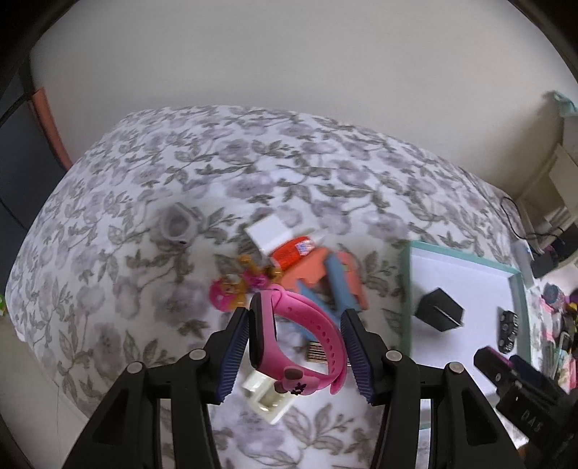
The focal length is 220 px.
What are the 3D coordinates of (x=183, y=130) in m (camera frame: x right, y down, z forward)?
(-0.241, -0.272, 0.392)

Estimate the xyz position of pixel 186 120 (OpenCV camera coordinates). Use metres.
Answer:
(-0.255, -0.320, 0.417)

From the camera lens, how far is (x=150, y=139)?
380 mm

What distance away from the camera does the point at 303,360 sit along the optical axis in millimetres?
209

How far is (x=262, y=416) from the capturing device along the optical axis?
17.1cm

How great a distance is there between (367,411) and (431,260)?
217 millimetres

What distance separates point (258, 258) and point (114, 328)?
209mm

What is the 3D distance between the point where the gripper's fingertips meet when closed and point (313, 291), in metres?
0.11

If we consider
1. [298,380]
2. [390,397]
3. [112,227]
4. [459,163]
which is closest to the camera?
[390,397]

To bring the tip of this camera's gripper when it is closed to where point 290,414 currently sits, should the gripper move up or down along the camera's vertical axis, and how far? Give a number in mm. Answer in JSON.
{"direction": "down", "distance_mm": 125}

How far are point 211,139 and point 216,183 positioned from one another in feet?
0.51

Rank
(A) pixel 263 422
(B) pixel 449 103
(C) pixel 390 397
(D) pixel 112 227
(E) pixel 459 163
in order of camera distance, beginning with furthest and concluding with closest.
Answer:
(E) pixel 459 163
(B) pixel 449 103
(D) pixel 112 227
(A) pixel 263 422
(C) pixel 390 397

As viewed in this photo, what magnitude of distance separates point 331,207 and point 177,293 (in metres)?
0.23

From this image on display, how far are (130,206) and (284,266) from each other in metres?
0.27

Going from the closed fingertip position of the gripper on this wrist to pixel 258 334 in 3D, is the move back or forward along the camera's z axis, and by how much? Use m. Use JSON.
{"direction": "back", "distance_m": 0.031}

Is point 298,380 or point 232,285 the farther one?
point 232,285

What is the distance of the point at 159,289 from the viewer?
9.03 inches

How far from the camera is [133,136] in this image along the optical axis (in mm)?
390

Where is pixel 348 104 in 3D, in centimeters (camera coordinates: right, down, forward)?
(12.5, -33.8, 40.7)

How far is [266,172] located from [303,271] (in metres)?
0.17

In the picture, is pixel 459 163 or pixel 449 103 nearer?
pixel 449 103

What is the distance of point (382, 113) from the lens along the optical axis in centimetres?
40.4

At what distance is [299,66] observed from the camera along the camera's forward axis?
0.36 meters

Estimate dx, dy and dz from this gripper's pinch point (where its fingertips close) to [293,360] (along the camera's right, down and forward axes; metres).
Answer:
(0.001, 0.074, 0.077)

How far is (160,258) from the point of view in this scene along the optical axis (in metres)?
0.25

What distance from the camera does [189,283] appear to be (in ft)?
0.78
